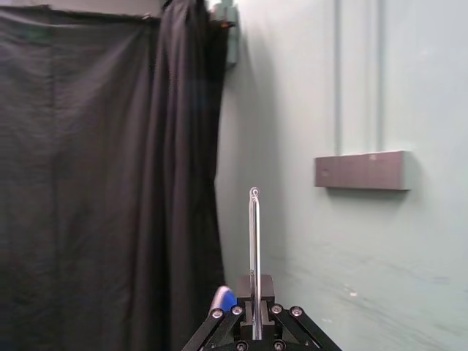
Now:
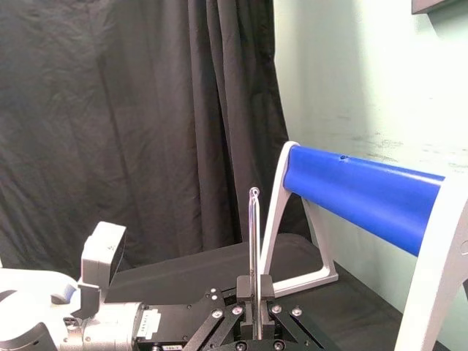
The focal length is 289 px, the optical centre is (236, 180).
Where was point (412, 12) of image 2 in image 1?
[315, 185]
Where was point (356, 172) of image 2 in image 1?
hidden
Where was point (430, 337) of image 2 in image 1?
out of view
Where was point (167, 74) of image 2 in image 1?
[118, 180]
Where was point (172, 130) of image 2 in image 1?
[115, 230]
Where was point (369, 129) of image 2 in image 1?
[287, 253]
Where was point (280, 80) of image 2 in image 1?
[219, 189]
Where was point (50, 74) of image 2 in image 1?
out of view
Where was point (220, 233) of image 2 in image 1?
[149, 338]
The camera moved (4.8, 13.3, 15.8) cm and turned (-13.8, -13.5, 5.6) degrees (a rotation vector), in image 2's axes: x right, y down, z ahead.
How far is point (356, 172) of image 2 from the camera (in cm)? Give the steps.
Same point in image 1: hidden, so can't triangulate
Depth ≈ 31.4 cm
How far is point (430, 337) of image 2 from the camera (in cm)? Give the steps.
Same point in image 1: out of view, so can't triangulate
Depth ≈ 22.2 cm
